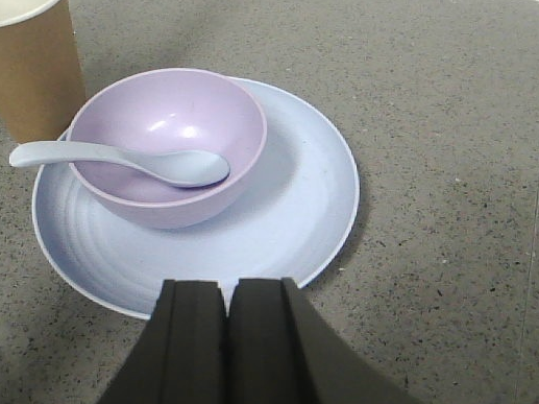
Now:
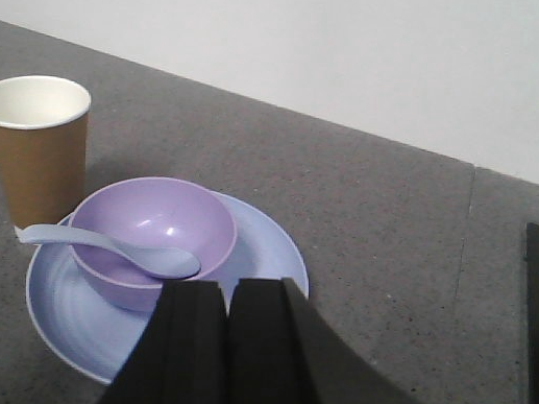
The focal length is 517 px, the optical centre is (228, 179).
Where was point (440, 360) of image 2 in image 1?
[523, 251]
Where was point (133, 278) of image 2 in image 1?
[152, 190]
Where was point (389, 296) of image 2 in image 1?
[457, 180]
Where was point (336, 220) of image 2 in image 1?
[387, 95]
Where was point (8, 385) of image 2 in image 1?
[30, 322]
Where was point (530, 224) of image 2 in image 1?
out of view
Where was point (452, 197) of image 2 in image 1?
[530, 50]
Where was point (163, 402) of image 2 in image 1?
on the gripper
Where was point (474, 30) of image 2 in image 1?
out of view
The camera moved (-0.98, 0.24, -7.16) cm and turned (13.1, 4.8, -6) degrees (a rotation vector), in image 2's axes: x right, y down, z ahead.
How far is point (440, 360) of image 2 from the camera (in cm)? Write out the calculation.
Match in image 1: (523, 251)
Lens distortion: small
With the camera's turn undone = (523, 251) rotated by (-13.1, -4.8, 6) degrees = (470, 401)
Shift in y = 401 − 360 = 41 px
Pixels from centre = 401 − 179 = 222 px
Depth = (focal length × move down − pixels from centre × move ahead) ÷ shift = (517 × 0.24 − 222 × (-7.16)) ÷ 41 = (124.08 − (-1589.52)) ÷ 41 = 1713.6 ÷ 41 = 41.8 cm
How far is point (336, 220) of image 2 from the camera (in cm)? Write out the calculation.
Match in image 1: (387, 95)
Lens distortion: small
With the camera's turn undone = (387, 95) rotated by (-13.1, -4.8, 6) degrees = (341, 229)
Shift in y = 229 − 220 = 9 px, too small to triangulate
Depth by eye ≈ 54.3 cm
